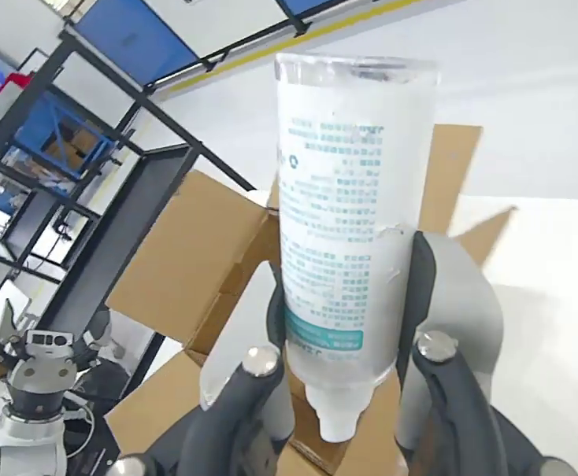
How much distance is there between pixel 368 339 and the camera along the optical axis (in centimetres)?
10.3

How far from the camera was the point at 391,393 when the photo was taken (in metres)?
0.343

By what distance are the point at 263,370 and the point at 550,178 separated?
1341mm

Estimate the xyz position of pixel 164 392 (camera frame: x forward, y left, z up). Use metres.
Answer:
(0.498, 0.154, -0.194)

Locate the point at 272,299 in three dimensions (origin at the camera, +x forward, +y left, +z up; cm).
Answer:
(10.9, 0.5, -1.8)

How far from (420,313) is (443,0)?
2470 mm

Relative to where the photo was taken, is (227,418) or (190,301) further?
(190,301)

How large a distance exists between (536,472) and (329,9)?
3.262 metres

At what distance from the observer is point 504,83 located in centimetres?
143.6

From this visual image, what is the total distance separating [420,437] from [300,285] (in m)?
0.047

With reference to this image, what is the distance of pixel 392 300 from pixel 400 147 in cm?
4.2

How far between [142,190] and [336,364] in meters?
1.147

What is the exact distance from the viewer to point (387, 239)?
0.308 feet

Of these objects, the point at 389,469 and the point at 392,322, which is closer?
the point at 392,322

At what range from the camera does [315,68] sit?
3.13 inches

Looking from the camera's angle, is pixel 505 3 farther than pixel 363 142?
Yes

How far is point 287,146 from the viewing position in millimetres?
93

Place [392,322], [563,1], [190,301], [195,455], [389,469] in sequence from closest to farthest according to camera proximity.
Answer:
[195,455] < [392,322] < [389,469] < [190,301] < [563,1]

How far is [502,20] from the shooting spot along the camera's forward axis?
5.343 ft

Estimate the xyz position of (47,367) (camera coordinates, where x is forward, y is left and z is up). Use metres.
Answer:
(0.574, 0.330, -0.181)

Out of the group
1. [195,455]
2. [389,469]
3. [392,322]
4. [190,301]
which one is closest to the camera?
[195,455]

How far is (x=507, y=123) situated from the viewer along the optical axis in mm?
1325

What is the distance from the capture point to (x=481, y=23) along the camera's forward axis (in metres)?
1.711
